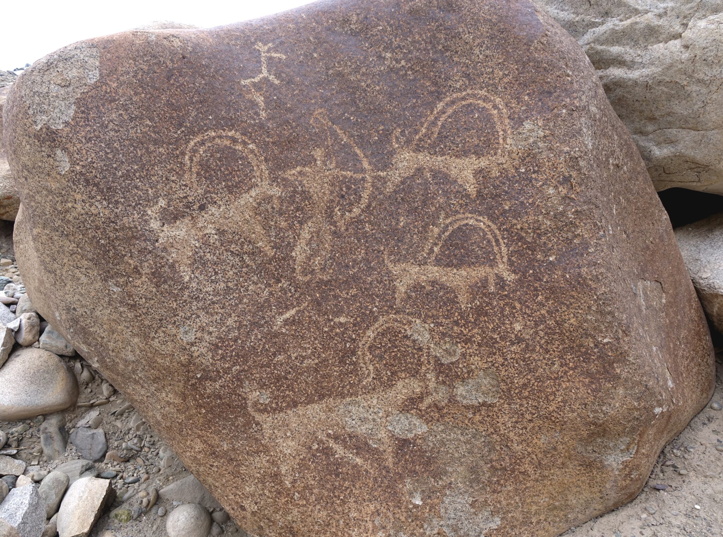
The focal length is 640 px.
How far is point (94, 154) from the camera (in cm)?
85.3
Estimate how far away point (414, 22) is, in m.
0.919
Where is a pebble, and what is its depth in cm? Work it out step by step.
Location: (53, 491)
Opposite edges: (46, 517), (58, 471)
Apparent size = sqrt((58 - 46)^2 + (517 - 471)^2) = 48 px
Actual size ≈ 7.6 cm
Distance = focal length * actual size / apparent size = 640 * 7.6 / 48 = 101.3 cm
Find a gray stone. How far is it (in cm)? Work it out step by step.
Location: (189, 493)
Opposite edges: (163, 487), (220, 504)
Apparent size = sqrt((220 - 163)^2 + (504 - 487)^2) = 59 px
Actual size ≈ 9.9 cm
Distance = focal length * actual size / apparent size = 640 * 9.9 / 59 = 107.4 cm
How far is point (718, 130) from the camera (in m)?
1.043
